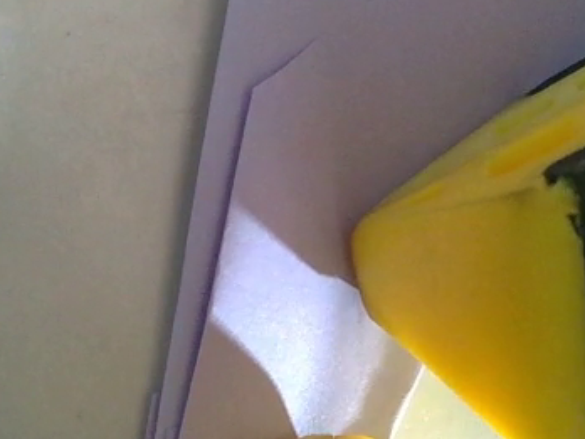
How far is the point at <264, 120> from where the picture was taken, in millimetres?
86 mm.
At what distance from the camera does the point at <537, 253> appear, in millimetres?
63 mm.
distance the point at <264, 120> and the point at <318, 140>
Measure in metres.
0.009 m.
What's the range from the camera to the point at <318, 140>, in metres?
0.091 m.
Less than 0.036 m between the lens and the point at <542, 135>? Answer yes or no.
No.
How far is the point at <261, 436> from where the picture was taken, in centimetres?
9.0 cm.
